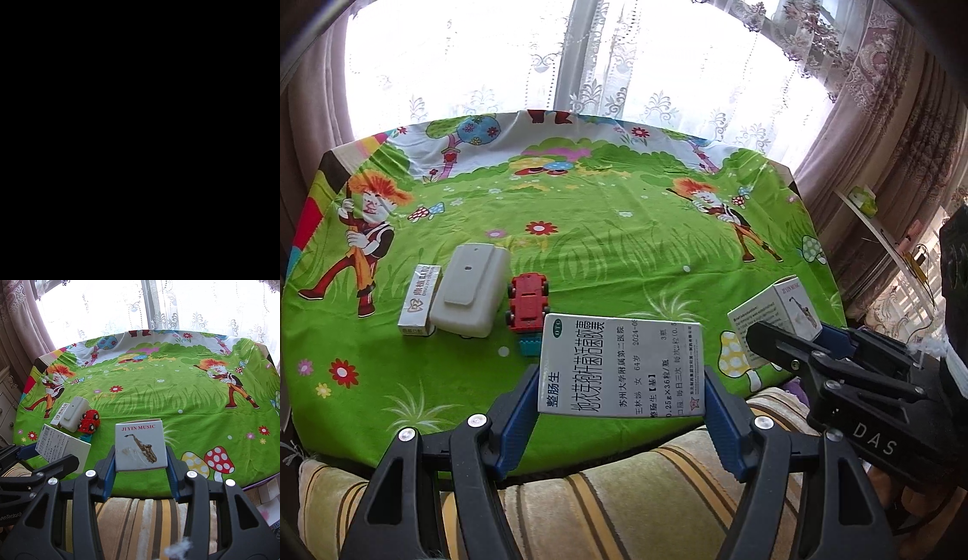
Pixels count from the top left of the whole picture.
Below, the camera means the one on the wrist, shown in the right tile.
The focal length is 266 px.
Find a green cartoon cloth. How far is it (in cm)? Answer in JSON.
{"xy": [625, 224], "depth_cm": 36.0}
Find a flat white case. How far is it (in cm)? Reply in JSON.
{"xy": [469, 290], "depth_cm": 20.0}
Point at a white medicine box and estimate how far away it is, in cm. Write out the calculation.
Pixel: (619, 365)
Opposite edges: (620, 418), (627, 319)
Apparent span = √((627 − 620)² + (418 − 319)²) = 99 px
Physical span ≈ 3.9 cm
Depth = focal length × physical span / apparent span = 266 × 3.9 / 99 = 10.5 cm
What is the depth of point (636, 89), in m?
0.536
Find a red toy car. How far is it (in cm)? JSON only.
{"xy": [528, 302], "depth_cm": 21.3}
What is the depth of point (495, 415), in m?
0.075
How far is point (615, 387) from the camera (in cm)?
9.5
